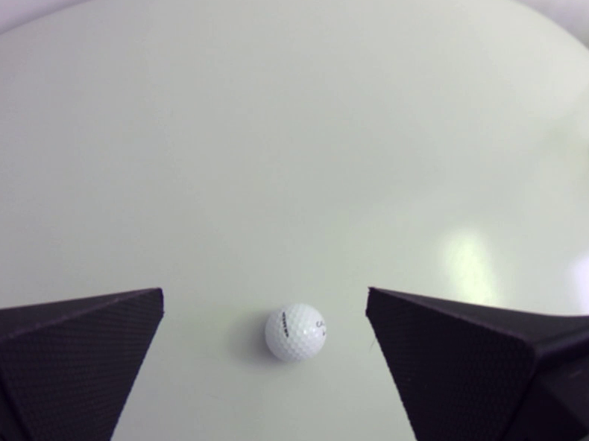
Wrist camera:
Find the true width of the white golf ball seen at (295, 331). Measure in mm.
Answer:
41 millimetres
